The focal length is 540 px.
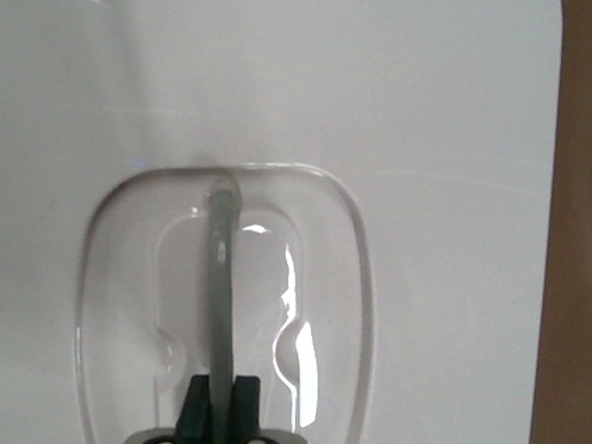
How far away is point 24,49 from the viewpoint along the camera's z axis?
0.478ft

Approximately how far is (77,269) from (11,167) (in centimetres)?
3.5

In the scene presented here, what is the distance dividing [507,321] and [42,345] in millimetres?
159

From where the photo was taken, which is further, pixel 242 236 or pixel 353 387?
pixel 353 387

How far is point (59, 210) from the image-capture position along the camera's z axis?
0.153 m

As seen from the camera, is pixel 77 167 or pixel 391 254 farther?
pixel 391 254

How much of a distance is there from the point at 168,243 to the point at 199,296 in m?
0.020

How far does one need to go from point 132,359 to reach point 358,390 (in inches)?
3.08

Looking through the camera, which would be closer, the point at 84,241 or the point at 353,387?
the point at 84,241

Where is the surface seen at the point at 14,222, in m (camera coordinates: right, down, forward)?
(-0.081, 0.000, 0.150)

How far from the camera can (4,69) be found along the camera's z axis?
14.5 cm

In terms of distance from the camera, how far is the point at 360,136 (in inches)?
6.85

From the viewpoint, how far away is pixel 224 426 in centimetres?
14.0

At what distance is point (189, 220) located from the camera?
0.163 m

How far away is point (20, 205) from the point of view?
0.150 m

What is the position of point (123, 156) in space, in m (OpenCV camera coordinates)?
(-0.050, -0.019, 0.155)

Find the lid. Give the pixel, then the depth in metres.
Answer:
[125,300], 0.163 metres

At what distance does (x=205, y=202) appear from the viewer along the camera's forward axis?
16.4cm
